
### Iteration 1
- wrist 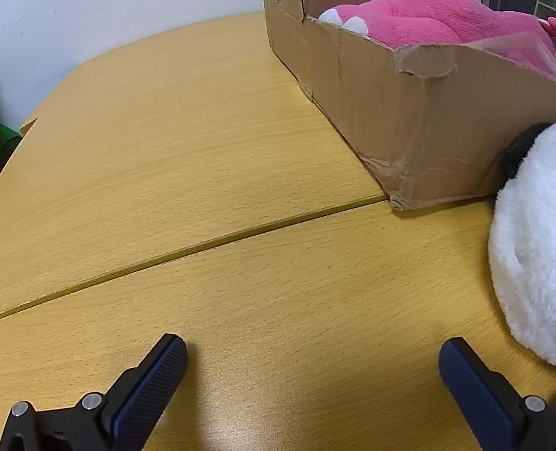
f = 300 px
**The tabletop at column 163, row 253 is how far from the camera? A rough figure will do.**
15 centimetres

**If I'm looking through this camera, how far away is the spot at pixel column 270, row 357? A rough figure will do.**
12 centimetres

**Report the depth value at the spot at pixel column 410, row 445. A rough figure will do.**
8 centimetres


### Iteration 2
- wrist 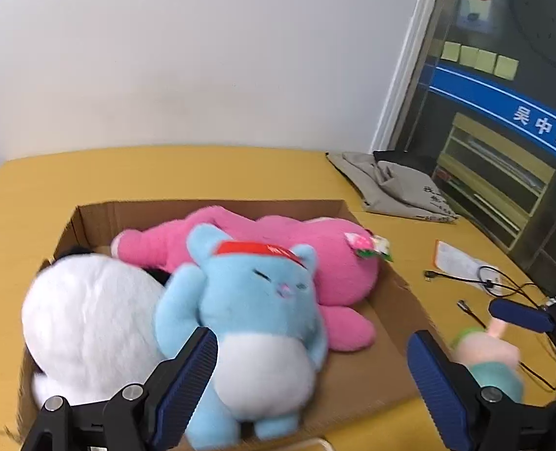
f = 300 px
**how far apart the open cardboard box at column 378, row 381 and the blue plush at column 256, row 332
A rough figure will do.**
20 centimetres

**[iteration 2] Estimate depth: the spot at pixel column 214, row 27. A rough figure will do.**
67 centimetres

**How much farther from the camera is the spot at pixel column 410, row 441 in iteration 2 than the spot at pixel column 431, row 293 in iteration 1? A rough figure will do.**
13 centimetres

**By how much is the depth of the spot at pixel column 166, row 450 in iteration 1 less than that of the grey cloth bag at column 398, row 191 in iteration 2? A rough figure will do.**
63 centimetres

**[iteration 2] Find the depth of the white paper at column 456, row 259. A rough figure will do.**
59 centimetres

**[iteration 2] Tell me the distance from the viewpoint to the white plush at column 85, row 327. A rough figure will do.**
18 centimetres

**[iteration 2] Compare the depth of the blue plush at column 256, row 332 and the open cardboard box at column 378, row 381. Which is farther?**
The open cardboard box

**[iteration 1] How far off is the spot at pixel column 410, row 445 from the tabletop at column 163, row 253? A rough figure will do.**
15 centimetres

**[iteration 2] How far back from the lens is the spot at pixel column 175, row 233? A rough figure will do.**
37 centimetres

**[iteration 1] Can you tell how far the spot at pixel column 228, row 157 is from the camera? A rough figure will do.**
20 centimetres

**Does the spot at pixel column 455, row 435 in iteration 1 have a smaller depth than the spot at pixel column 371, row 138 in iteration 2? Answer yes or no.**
Yes

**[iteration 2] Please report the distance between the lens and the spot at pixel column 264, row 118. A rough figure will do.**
89 centimetres

